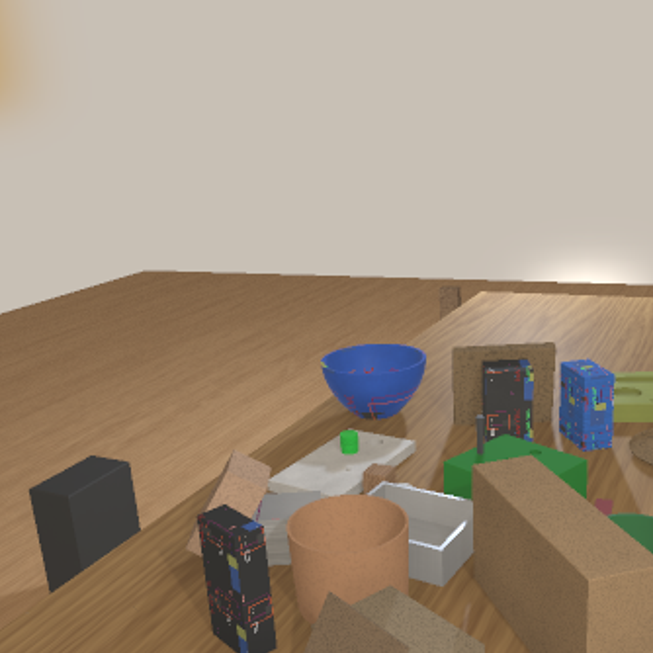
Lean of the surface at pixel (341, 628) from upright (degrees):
33
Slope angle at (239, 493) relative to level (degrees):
90
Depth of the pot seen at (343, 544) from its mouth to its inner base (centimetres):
8.1
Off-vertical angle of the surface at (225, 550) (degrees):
0
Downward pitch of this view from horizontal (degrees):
14
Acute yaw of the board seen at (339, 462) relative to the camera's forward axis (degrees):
36
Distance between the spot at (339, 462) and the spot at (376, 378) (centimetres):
17.0
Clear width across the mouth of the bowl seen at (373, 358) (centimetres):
15.6
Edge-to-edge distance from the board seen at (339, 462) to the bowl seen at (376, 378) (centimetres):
5.4
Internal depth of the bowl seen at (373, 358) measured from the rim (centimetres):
8.7
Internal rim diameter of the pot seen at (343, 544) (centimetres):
11.1
